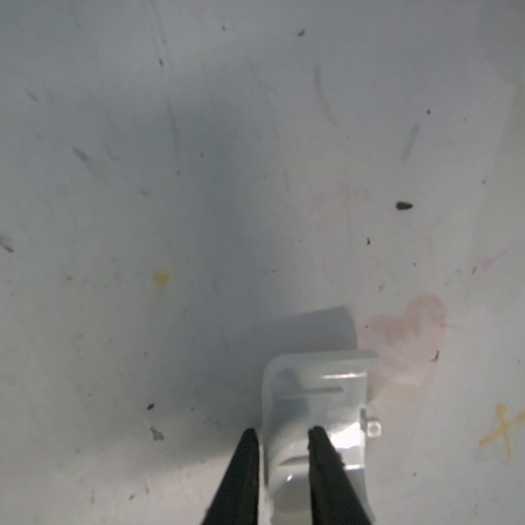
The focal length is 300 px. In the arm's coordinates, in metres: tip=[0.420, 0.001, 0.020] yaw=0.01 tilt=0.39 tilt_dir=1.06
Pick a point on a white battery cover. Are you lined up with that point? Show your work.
White battery cover: pixel (321, 390)
Spot straight below the gripper: (275, 441)
Error right in the image ≈ 0.015 m
Error up in the image ≈ 0.014 m
Image right, in the arm's axes = (cos(yaw), sin(yaw)) = (cos(0.01), sin(0.01)) = (1.000, 0.010)
Image up, in the arm's axes = (-sin(yaw), cos(yaw)) = (-0.010, 1.000)
Move = error right * image right + error up * image up = 0.015 * (1.000, 0.010) + 0.014 * (-0.010, 1.000) = (0.015, 0.014) m
New position = tip + move = (0.420, 0.001) + (0.015, 0.014) = (0.435, 0.015) m
Distance to move = sqrt(0.015^2 + 0.014^2) = 0.021 m
Lined up (within 0.02 m)? 0.021 >= 0.02, so no
